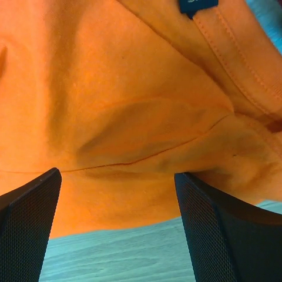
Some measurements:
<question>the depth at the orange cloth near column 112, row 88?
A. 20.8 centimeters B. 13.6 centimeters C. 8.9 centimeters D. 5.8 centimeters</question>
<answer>B</answer>
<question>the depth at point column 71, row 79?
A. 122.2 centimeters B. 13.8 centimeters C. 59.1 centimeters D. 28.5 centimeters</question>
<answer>B</answer>
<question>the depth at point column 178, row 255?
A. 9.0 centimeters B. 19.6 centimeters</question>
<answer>B</answer>
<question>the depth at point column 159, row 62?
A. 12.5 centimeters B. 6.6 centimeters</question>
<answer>A</answer>
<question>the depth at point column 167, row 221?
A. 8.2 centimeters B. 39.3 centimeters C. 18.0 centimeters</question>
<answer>C</answer>
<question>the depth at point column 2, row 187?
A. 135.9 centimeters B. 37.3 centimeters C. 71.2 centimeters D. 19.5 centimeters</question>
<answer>D</answer>
